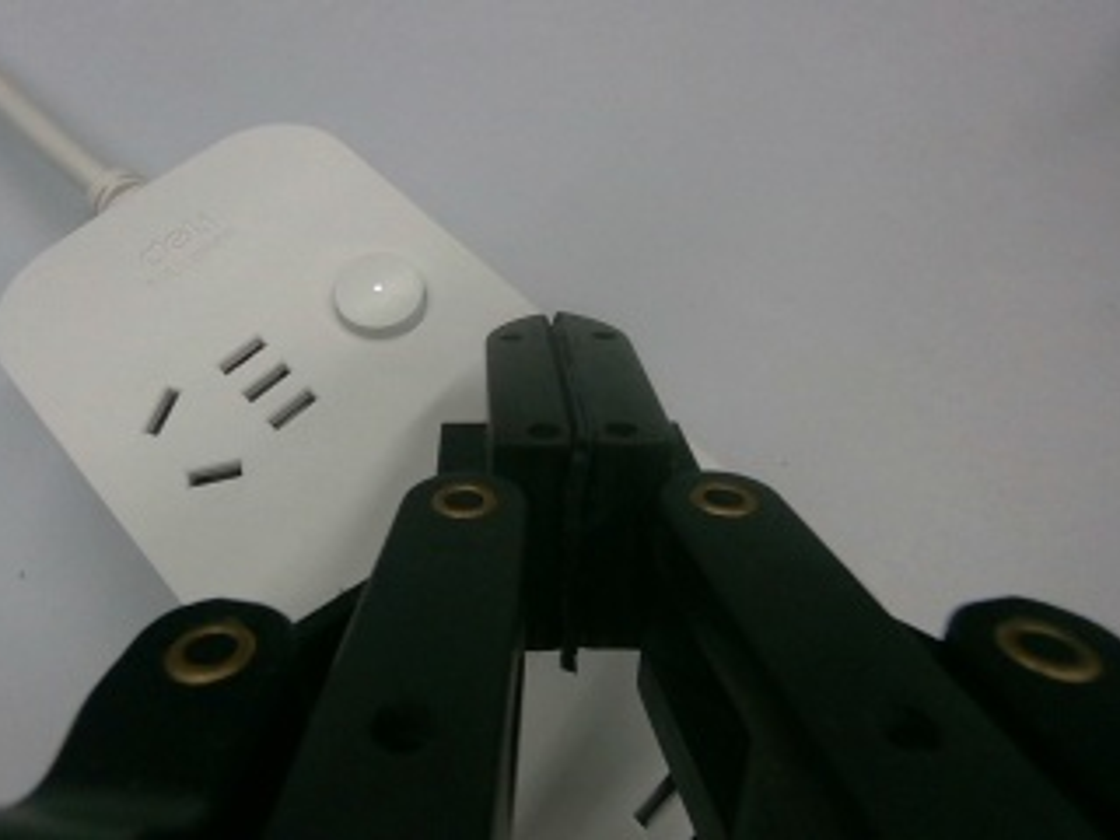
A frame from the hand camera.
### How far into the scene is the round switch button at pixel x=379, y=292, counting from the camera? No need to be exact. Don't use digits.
Twelve centimetres

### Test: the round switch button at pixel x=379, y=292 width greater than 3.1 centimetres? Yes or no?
No

